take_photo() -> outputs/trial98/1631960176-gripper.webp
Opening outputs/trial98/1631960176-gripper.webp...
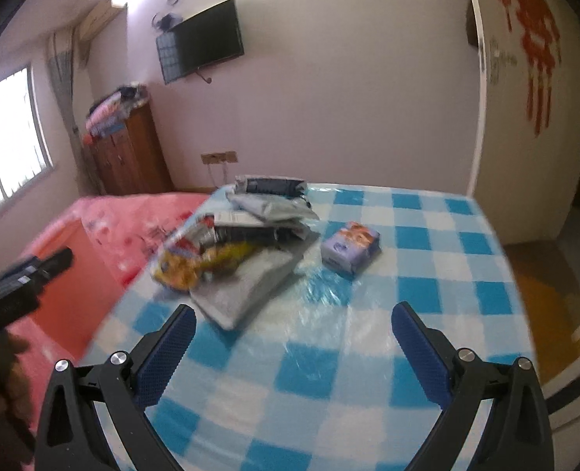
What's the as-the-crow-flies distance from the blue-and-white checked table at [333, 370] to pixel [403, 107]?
134.1 centimeters.
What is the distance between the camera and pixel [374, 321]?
24.4 centimeters.
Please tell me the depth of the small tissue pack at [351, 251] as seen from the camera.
30.0 centimeters.
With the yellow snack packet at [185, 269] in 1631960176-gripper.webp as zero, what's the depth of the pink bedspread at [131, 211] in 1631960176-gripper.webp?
52.3 centimeters.
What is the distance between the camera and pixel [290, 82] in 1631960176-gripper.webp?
120.6 centimeters.
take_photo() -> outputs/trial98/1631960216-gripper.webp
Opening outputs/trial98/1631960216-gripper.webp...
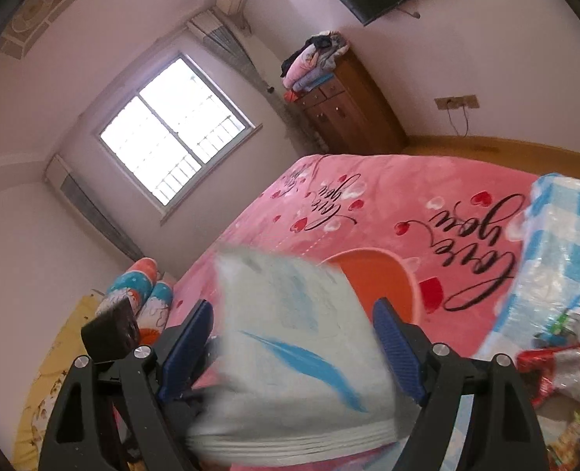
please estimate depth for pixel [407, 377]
6.8 centimeters.
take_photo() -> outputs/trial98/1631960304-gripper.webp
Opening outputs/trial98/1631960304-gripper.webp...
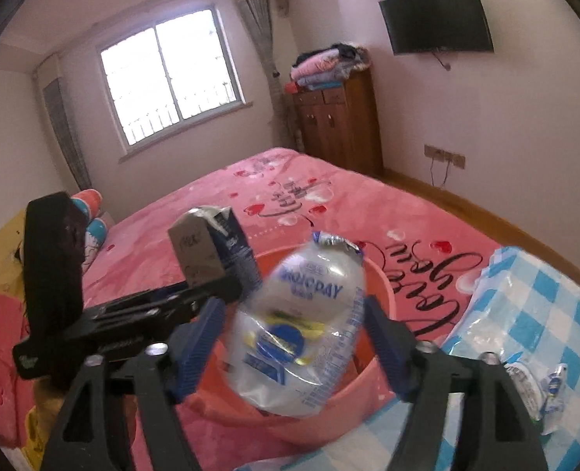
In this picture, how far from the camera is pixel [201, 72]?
204.1 centimeters.
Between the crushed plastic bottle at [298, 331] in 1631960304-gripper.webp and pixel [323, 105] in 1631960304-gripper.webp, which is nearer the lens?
The crushed plastic bottle at [298, 331] in 1631960304-gripper.webp.
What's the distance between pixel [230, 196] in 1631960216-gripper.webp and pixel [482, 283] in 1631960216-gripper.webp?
251.5 centimeters.
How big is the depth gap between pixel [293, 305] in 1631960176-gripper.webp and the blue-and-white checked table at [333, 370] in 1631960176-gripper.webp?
7.4 centimeters.
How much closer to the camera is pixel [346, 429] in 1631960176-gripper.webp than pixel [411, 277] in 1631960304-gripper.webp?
31.3 centimeters.
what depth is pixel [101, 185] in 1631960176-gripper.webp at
202.8 centimeters.
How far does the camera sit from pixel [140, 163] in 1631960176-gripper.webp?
167.7 centimeters.
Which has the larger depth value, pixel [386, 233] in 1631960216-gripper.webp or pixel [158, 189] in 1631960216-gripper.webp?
Pixel [158, 189] in 1631960216-gripper.webp.
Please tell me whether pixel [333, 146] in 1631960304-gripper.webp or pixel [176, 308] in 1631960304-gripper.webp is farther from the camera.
Pixel [333, 146] in 1631960304-gripper.webp.
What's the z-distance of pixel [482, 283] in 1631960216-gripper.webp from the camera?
32.0 centimeters.
